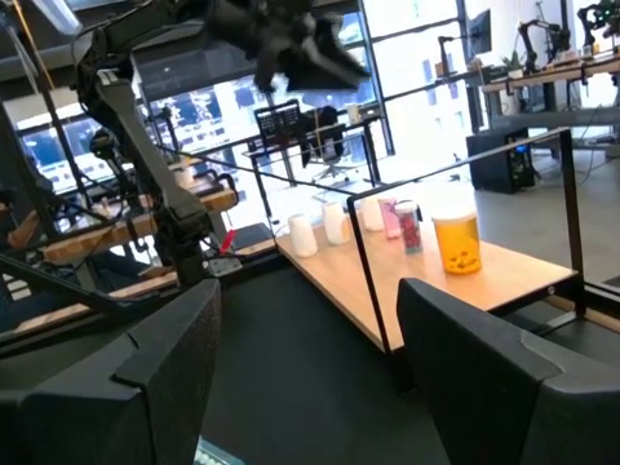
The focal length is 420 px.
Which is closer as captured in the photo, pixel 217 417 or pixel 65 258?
pixel 217 417

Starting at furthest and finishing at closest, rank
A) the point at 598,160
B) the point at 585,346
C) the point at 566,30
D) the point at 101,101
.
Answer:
the point at 598,160, the point at 566,30, the point at 101,101, the point at 585,346

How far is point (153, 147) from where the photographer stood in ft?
2.19

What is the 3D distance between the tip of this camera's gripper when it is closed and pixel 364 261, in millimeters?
223

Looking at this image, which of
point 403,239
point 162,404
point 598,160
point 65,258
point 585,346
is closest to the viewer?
point 162,404

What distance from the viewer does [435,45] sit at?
4034mm

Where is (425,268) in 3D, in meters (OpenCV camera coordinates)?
(0.127, 0.039, 0.476)

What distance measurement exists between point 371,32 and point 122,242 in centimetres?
345.2

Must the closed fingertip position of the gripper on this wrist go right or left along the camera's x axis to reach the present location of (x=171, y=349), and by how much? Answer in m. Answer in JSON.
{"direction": "left", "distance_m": 0.026}

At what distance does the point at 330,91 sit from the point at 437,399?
1.421ft

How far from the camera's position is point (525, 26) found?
3.14 meters

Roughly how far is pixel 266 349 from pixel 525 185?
321.3 cm

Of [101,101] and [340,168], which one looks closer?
[101,101]

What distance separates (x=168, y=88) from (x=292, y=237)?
376.9 cm

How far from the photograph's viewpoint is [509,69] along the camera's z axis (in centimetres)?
326.6

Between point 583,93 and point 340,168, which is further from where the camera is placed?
point 340,168

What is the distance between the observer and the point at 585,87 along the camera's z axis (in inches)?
116.78

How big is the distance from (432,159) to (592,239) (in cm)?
174.3

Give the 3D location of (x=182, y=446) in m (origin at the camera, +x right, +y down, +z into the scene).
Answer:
(-0.024, 0.040, 0.076)

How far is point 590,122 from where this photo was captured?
2868mm

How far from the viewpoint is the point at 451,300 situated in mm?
91

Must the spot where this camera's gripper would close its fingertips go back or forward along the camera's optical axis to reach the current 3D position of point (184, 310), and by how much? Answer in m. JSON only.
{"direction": "back", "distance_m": 0.027}

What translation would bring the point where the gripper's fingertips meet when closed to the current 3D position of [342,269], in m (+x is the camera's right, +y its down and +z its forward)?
(0.038, 0.029, 0.423)

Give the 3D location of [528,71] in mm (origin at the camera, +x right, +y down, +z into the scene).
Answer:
(1583, -1168, 3121)

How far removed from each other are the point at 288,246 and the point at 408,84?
152.87 inches

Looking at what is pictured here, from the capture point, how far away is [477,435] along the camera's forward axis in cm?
7.6

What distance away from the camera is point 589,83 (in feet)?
9.71
